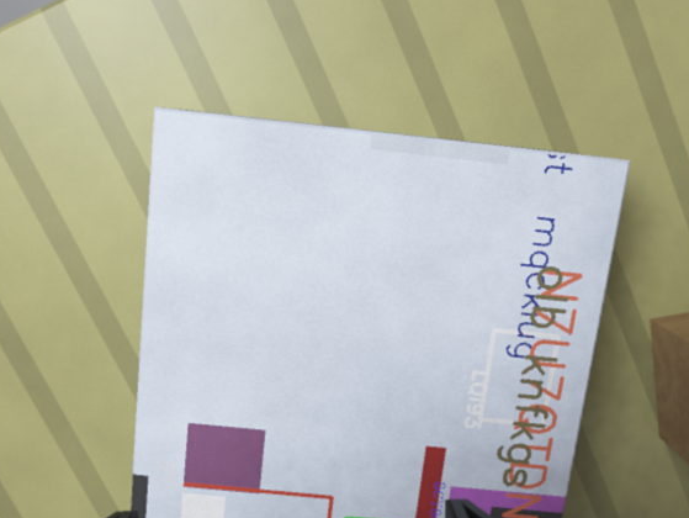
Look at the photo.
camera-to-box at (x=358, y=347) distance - 21.1 cm
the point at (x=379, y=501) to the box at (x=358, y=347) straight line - 5.3 cm
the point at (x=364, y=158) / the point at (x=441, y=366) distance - 6.9 cm
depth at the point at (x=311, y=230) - 20.3 cm
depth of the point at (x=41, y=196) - 24.8 cm
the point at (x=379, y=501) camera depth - 22.2 cm
